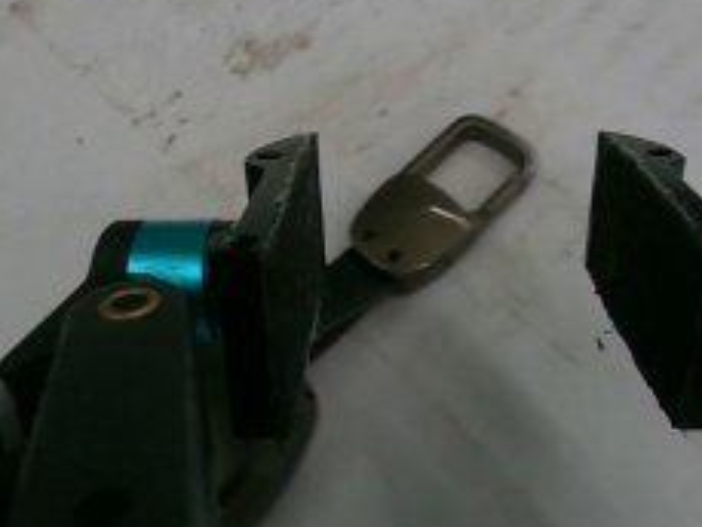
How far away from the viewer does the point at 136,7 sit in mm?
180 mm
If you stretched a string from the point at 335,427 straight to the point at 458,197, how long would it be in mm?
53 mm
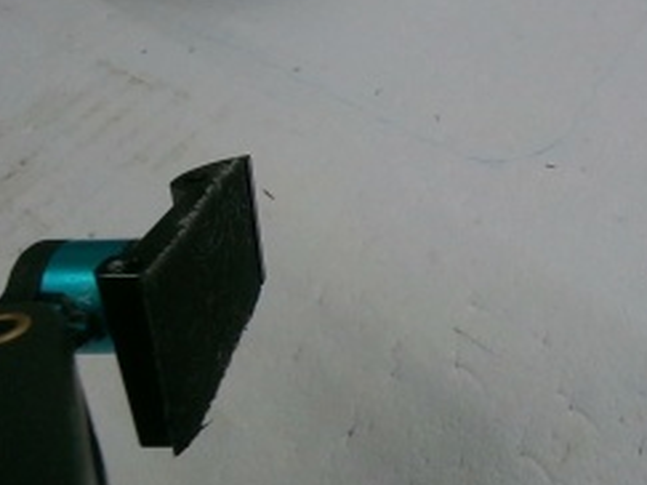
How far away from the viewer does the point at 600,235 sit in mm?
185 mm
If you stretched a string from the point at 78,102 straight to the point at 632,358, how long would it be in mm?
227 mm
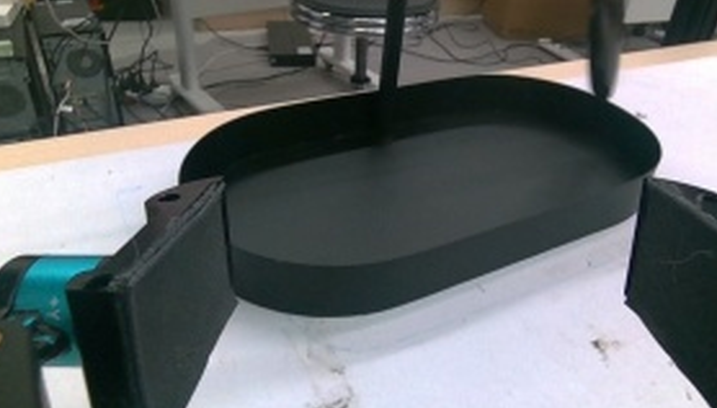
How far away from the viewer does the point at 424,24 sit in mm?
1166 mm
If you stretched a string from the point at 692,280 straight to the point at 176,148, how long would it be in mm?
334 mm
